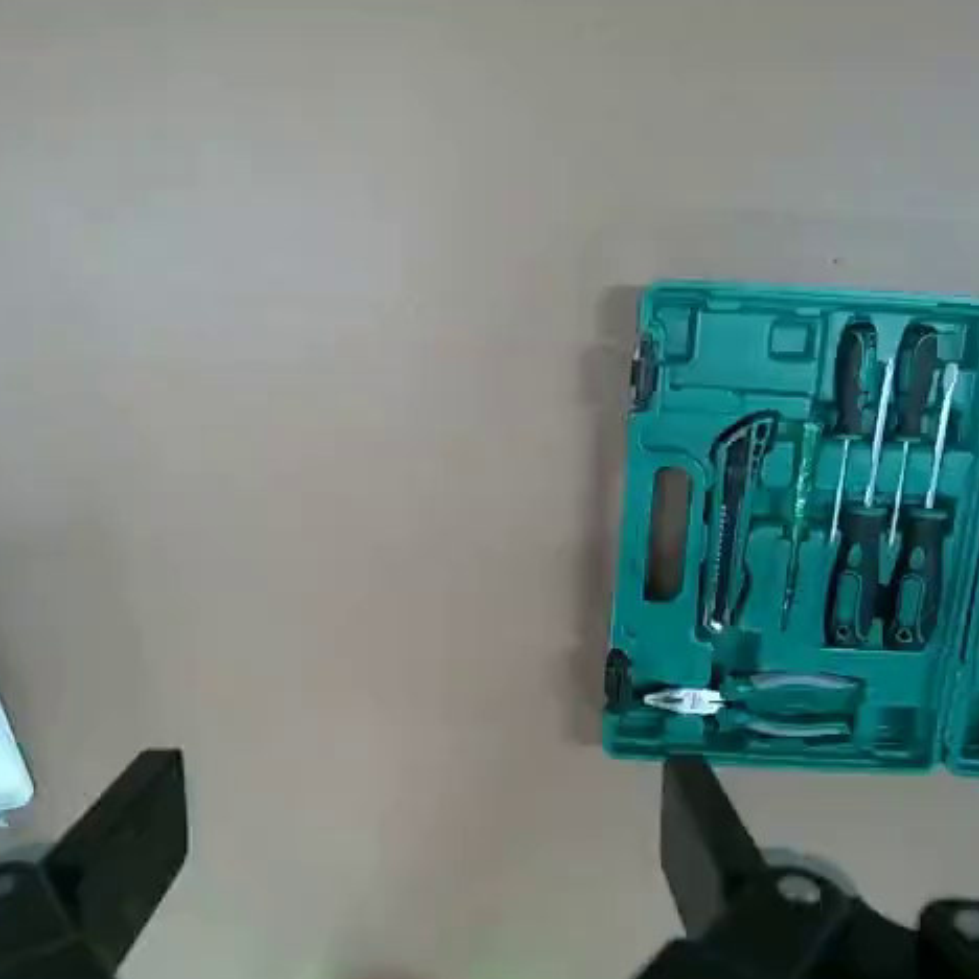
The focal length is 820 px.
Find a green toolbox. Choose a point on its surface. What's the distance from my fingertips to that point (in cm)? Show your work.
Where the fingertips would meet: at (429, 766), depth ~ 15.6 cm
Green toolbox: at (879, 549), depth ~ 58.5 cm
Forward = object depth - fingertip depth = 58.5 - 15.6 = 42.9 cm
Right of the fingertips ~ 30.3 cm
Down from the fingertips ~ -1.7 cm
Straight-line distance = sqrt(forward**2 + right**2 + down**2) = sqrt(42.9**2 + 30.3**2 + (-1.7)**2) = 52.5 cm
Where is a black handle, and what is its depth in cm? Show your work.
Position in the image: (852, 601)
Opposite edges: (846, 648), (866, 507)
Size in the image = sqrt((866 - 846)**2 + (648 - 507)**2) = 142 px
Physical size ~ 10.7 cm
Depth = focal length * physical size / size in the image = 820 * 10.7 / 142 = 61.8 cm
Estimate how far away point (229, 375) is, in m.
0.60
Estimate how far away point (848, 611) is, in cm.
59.7
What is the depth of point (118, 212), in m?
0.57
